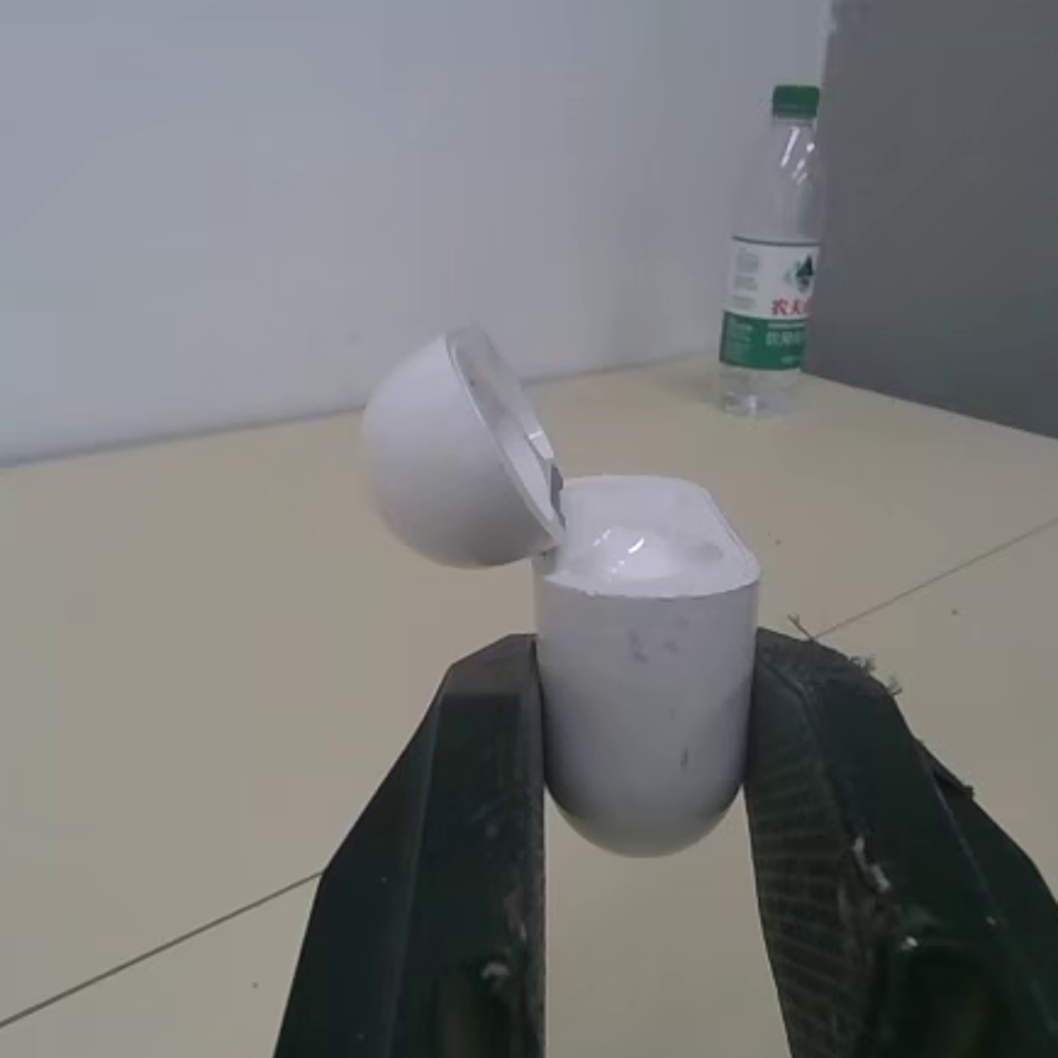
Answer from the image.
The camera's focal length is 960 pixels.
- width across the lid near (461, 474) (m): 0.016
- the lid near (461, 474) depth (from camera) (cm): 7.8
